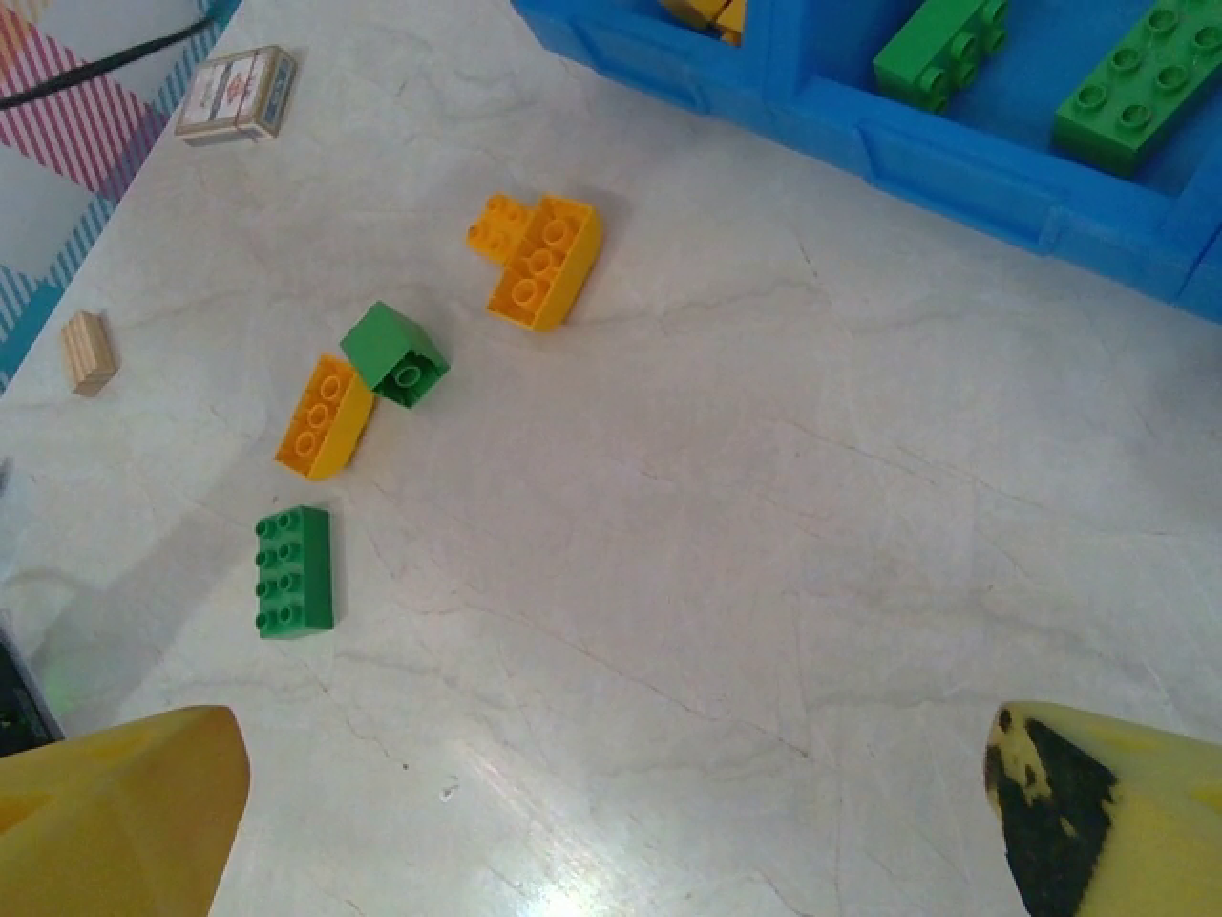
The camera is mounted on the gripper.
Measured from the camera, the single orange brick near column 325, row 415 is 40.1 cm away.
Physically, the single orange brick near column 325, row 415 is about 6.3 cm in length.
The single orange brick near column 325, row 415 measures 3.9 cm across.
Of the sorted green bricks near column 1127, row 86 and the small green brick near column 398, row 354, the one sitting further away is the small green brick.
